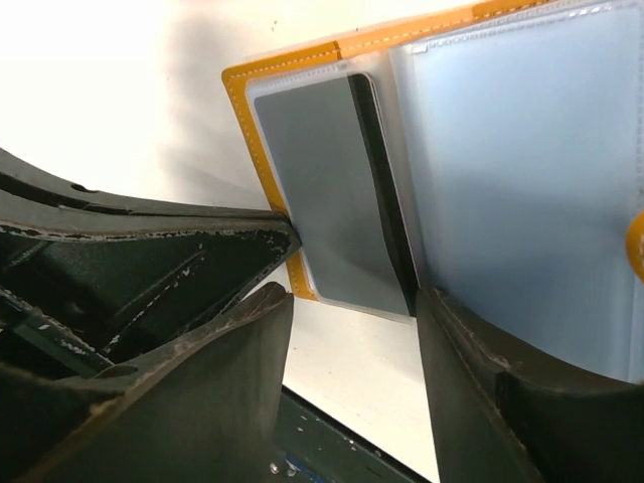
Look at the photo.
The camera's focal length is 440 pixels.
sideways alignment to the grey card at [330, 191]	left 0.9 centimetres
the grey card at [330, 191] distance to camera	16.1 centimetres
